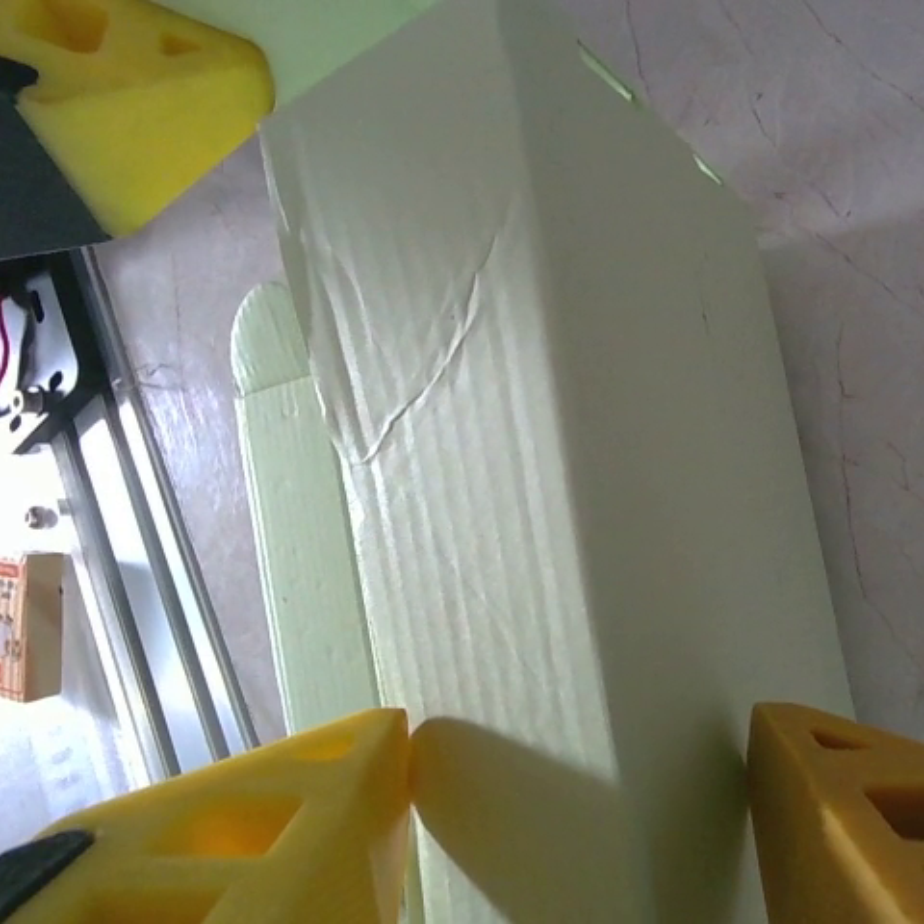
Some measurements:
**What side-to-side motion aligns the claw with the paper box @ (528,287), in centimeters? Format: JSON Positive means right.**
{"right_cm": -0.6}

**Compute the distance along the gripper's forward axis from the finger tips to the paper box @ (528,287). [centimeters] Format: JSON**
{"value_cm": 0.8}

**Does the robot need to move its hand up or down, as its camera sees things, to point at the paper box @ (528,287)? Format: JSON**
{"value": "up"}

